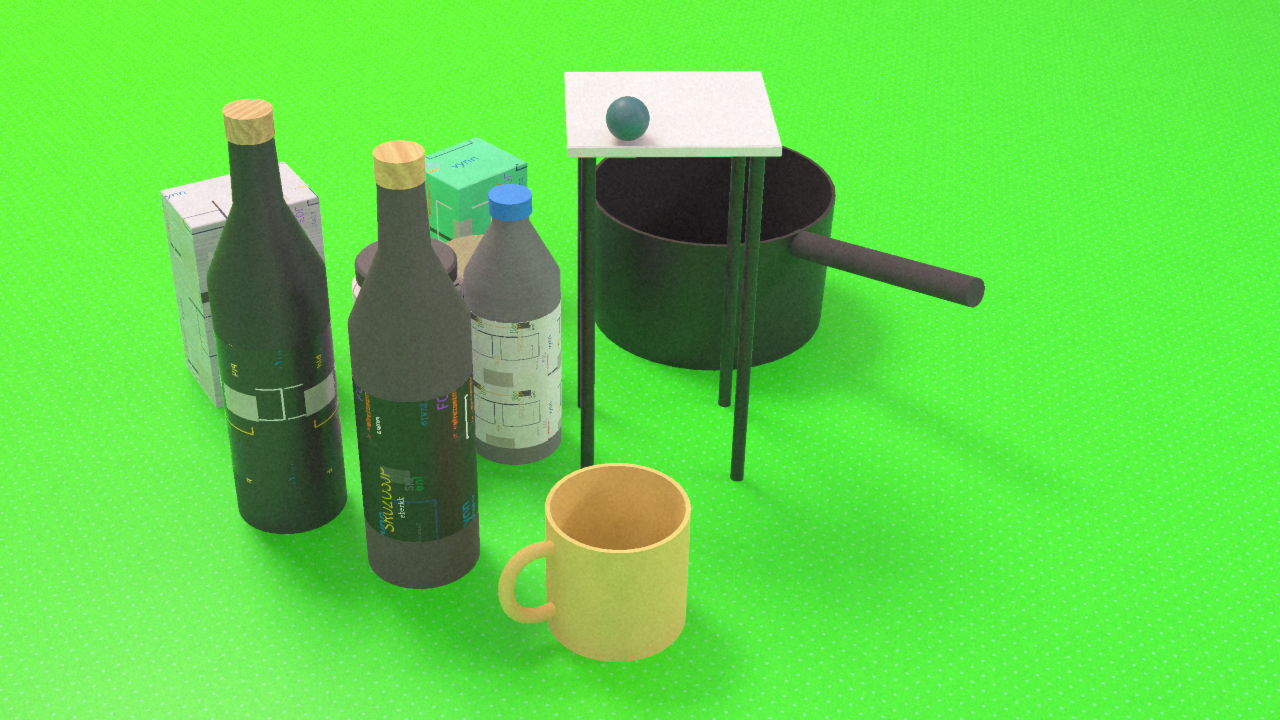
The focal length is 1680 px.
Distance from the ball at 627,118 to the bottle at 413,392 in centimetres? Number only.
21.6
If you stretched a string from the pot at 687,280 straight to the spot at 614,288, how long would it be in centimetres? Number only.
7.3
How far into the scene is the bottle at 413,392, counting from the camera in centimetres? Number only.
102.4
